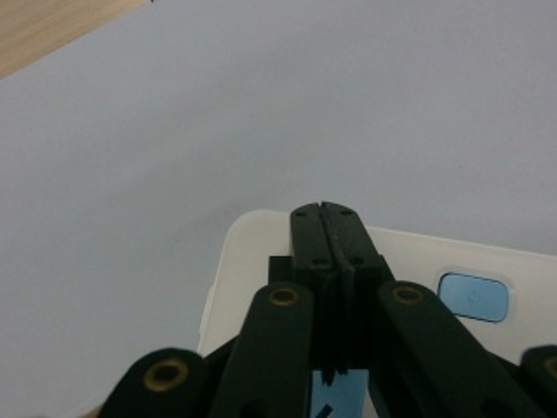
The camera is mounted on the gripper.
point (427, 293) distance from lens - 7.2 cm
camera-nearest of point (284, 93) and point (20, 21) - Point (284, 93)
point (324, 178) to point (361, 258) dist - 7.4 cm
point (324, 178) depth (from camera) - 15.1 cm
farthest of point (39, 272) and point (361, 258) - Point (39, 272)
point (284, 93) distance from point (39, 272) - 13.0 cm
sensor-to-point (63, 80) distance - 18.9 cm
